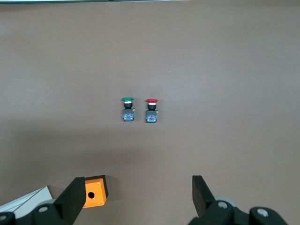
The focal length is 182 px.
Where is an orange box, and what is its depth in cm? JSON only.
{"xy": [93, 191], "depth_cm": 59.0}
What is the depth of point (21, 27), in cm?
61.7
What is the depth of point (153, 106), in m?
0.604
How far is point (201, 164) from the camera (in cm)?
63.9
